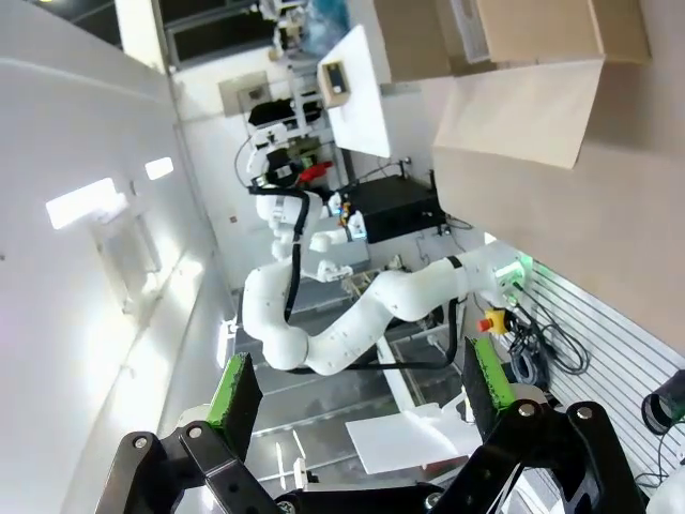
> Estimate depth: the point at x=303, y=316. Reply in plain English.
The z-distance from the camera to the point at x=303, y=316 is 574.1 cm.
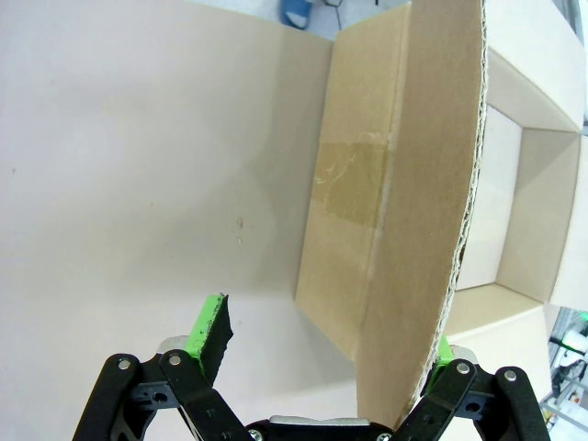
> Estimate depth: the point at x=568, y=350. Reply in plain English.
The z-distance from the camera to the point at x=568, y=350 is 117.4 cm.
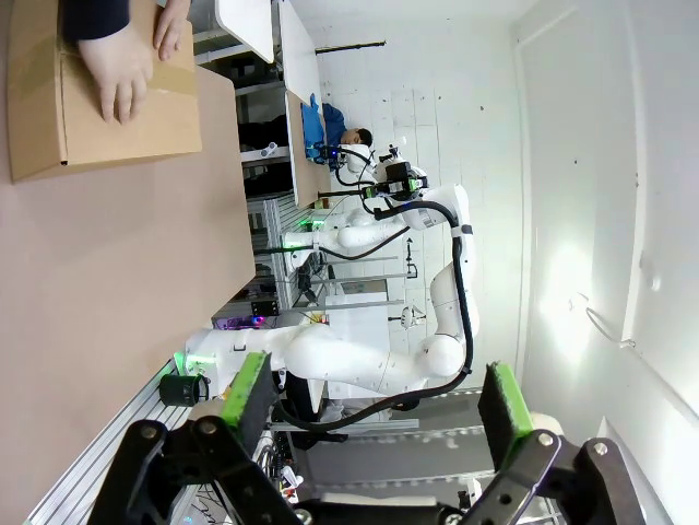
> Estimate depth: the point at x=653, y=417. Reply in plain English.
The z-distance from the camera to the point at x=653, y=417 is 159.3 cm.
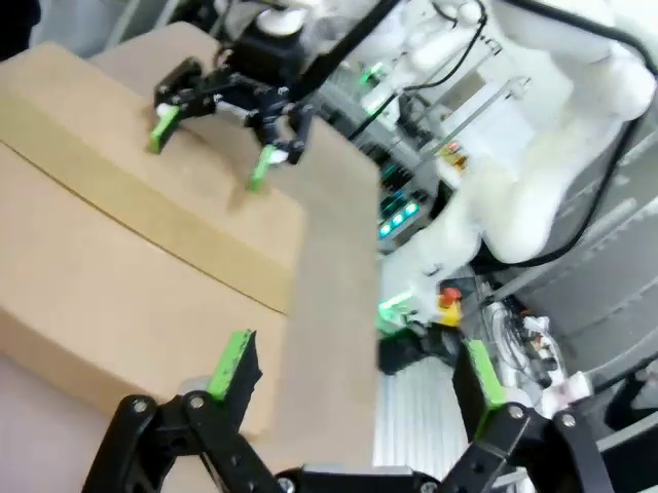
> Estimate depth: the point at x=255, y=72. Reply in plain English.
The z-distance from the camera to the point at x=255, y=72 is 31.3 cm.
